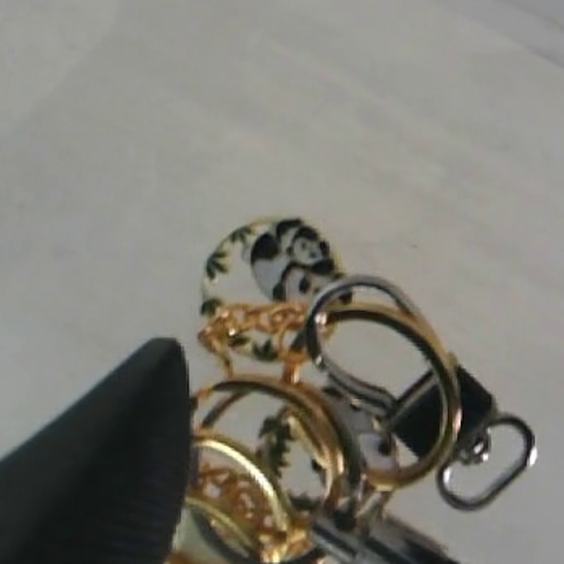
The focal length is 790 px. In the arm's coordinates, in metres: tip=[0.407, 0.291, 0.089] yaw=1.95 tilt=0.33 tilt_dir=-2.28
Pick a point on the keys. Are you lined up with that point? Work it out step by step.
Keys: pixel (319, 367)
Going straight down, the gripper lands at: (397, 375)
Error right in the picture: about -0.013 m
Error up in the picture: about 0.001 m
Picture right, in the arm's axes = (cos(yaw), sin(yaw)) = (cos(1.95), sin(1.95)) = (-0.370, 0.929)
Picture up, in the arm's axes = (-sin(yaw), cos(yaw)) = (-0.929, -0.370)
Move = error right * picture right + error up * picture up = -0.013 * (-0.370, 0.929) + 0.001 * (-0.929, -0.370) = (0.004, -0.012) m
Goal = tip + move = (0.407, 0.291) + (0.004, -0.012) = (0.411, 0.279) m
Length of the move = sqrt(0.004^2 + (-0.012)^2) = 0.013 m
Lined up (within 0.02 m)? 0.013 < 0.02, so yes
